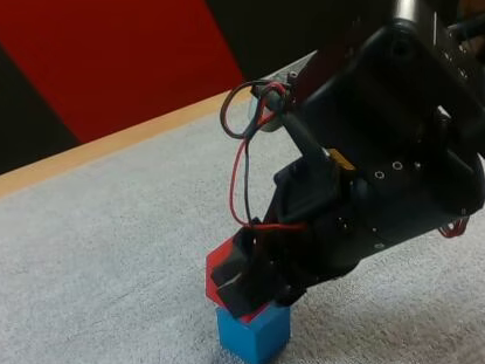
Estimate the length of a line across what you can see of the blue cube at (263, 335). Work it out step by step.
Actual size ~ 5.2 cm
Opposite edges: (219, 335), (289, 335)
Size in the image = 289 - 219 = 70 px
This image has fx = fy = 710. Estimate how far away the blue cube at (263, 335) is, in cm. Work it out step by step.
Depth = focal length * actual size / size in the image = 710 * 5.2 / 70 = 52.7 cm
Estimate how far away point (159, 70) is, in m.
1.12
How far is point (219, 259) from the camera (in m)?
0.41
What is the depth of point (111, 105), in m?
1.10
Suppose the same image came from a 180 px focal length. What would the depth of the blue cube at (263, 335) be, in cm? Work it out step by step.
Depth = focal length * actual size / size in the image = 180 * 5.2 / 70 = 13.4 cm
